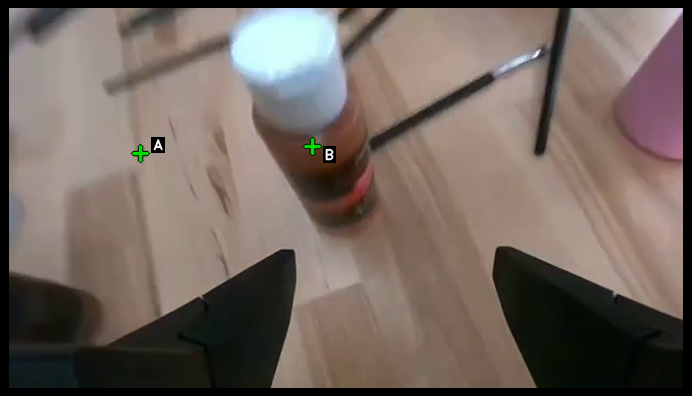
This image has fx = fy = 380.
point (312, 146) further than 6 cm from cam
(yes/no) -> Yes.
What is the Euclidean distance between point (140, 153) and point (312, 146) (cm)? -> 14.6 cm.
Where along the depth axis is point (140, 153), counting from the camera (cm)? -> 21.2 cm.
